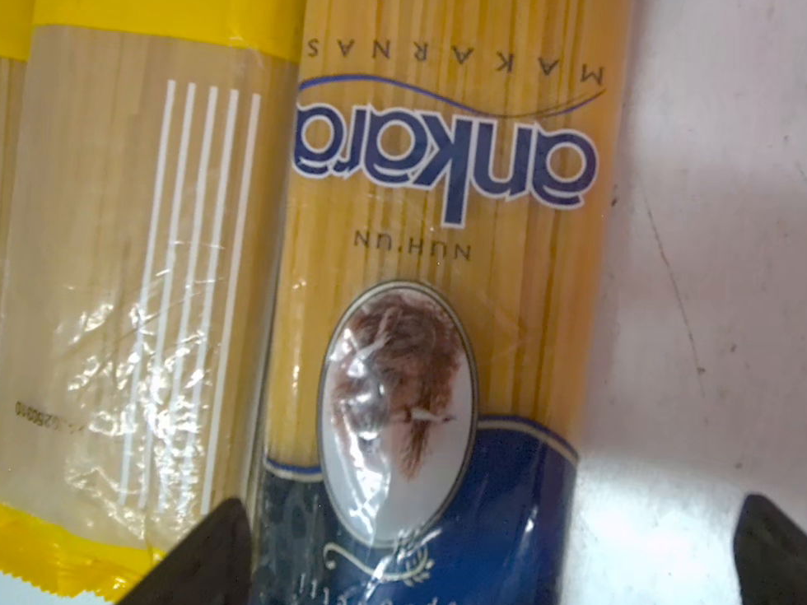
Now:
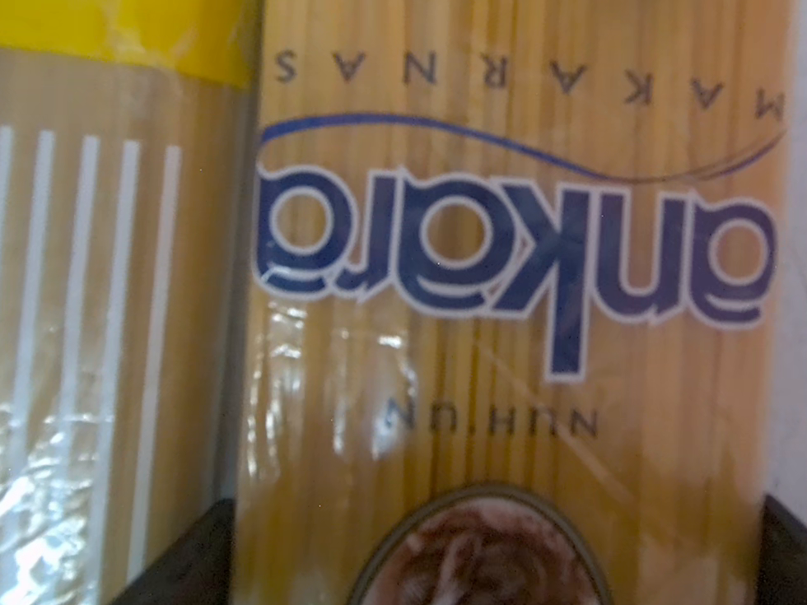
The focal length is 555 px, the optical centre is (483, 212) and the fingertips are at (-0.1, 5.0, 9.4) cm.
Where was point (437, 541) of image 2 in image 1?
[378, 310]
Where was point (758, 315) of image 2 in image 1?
[578, 201]
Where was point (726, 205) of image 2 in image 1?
[558, 133]
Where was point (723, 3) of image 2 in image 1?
[560, 12]
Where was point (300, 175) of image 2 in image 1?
[318, 108]
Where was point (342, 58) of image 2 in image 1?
[342, 43]
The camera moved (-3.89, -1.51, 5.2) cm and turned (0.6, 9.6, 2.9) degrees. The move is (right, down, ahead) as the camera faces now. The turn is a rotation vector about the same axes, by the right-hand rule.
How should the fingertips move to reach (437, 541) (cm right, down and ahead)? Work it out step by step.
Same point in image 1: (378, 310)
Lens distortion: small
Corrected for the turn = (378, 310) rotated by (-0.6, -9.6, -2.9) degrees = (283, 329)
Shift in y = 329 - 541 = -212 px
Pixels from centre = 329 - 212 = 117 px
Depth = (focal length × move down - pixels from centre × move ahead) / shift = (555 × (-1.51) - 117 × 5.2) / (-212) = (-838.05 - 608.4) / (-212) = -1446.45 / (-212) = 6.8 cm
Right of the camera ≈ -0.6 cm
Down from the camera ≈ 3.8 cm
From the fingertips = (right, down, depth) - fingertips = (-0.6, 3.8, 6.8) - (-0.1, 5.0, 9.4) = (-0.5, -1.2, -2.6) cm
Between the fingers? no
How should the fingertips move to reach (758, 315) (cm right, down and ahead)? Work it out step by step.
Same point in image 1: (578, 201)
Lens distortion: small
Corrected for the turn = (578, 201) rotated by (-0.6, -9.6, -2.9) degrees = (484, 205)
Shift in x = 484 - 758 = -274 px
Pixels from centre = 484 - 483 = 1 px
Depth = (focal length × move right - pixels from centre × move ahead) / shift = (555 × (-3.89) - 1 × 5.2) / (-274) = (-2158.95 - 5.2) / (-274) = -2164.15 / (-274) = 7.9 cm
Right of the camera = (x - centre x) × depth / focal length = (758 - 483) × 7.9 / 555 = 3.9 cm
Down from the camera = (y - centre y) × depth / focal length = (315 - 212) × 7.9 / 555 = 1.5 cm
From the fingertips = (right, down, depth) - fingertips = (3.9, 1.5, 7.9) - (-0.1, 5.0, 9.4) = (4.0, -3.5, -1.5) cm
Between the fingers? no
